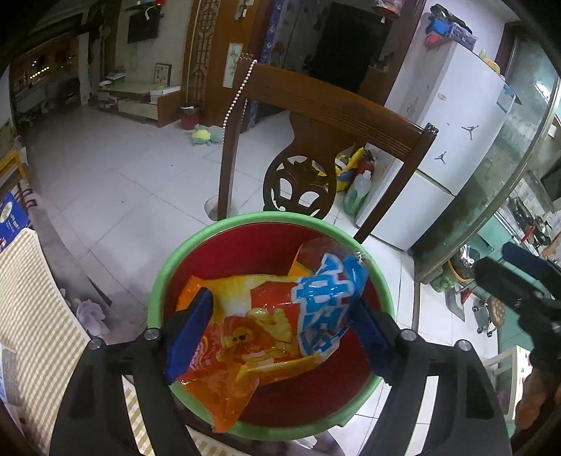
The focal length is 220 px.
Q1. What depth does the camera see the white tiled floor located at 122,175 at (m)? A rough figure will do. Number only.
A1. 1.3

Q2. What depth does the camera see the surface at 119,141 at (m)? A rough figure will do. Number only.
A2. 1.6

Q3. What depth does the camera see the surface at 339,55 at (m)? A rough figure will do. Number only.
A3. 2.4

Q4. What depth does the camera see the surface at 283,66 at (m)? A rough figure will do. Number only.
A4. 2.0

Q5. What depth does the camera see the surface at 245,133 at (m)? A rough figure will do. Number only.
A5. 2.0

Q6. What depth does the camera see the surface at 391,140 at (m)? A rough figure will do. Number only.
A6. 0.3

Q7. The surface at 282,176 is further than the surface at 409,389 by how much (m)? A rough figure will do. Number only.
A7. 0.4

